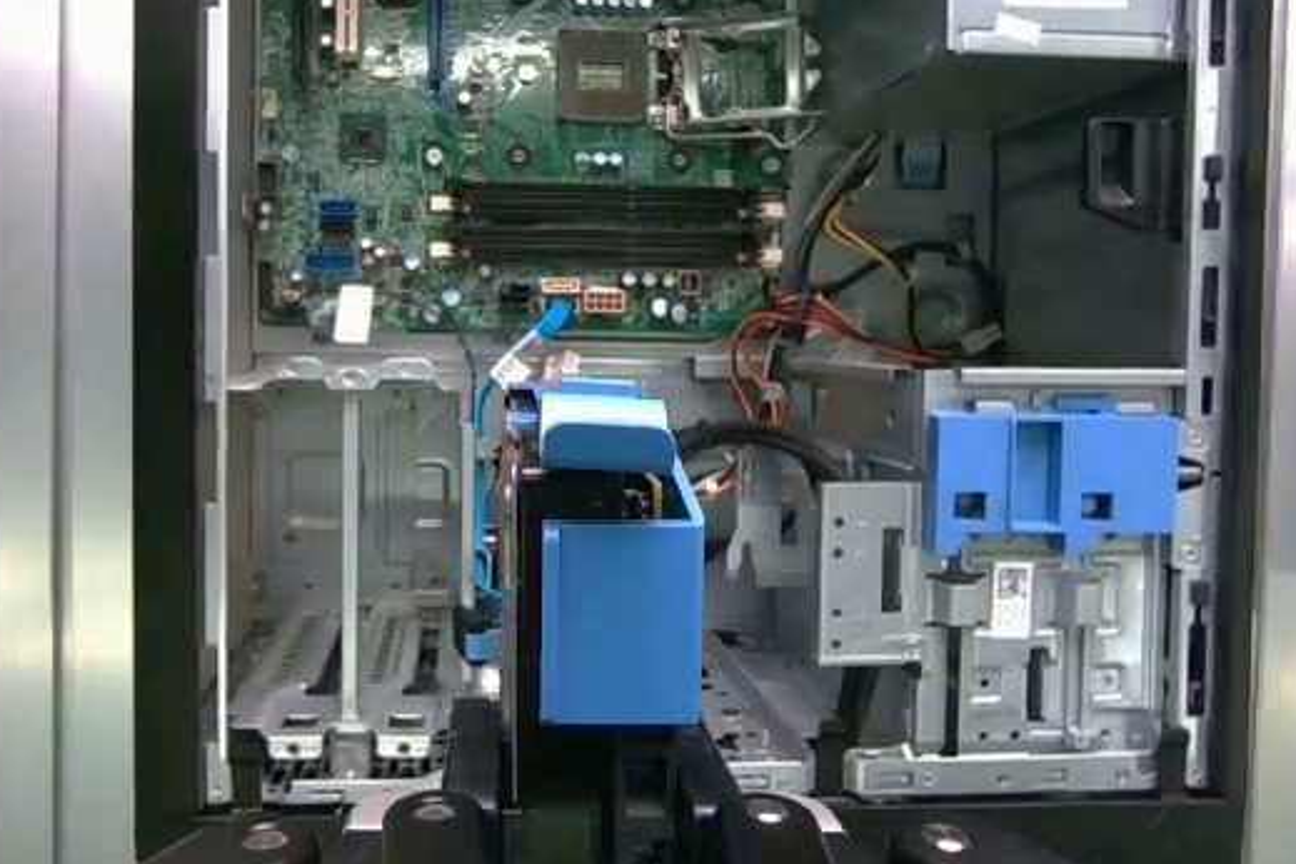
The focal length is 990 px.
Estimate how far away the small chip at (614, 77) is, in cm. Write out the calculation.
Physical span ~ 4.2 cm
Edges: (558, 77), (650, 77)
Apparent span = 650 - 558 = 92 px
Depth = focal length * physical span / apparent span = 990 * 4.2 / 92 = 45.2 cm
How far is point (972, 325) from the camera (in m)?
0.473
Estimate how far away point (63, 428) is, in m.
0.468
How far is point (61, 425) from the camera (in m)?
0.468
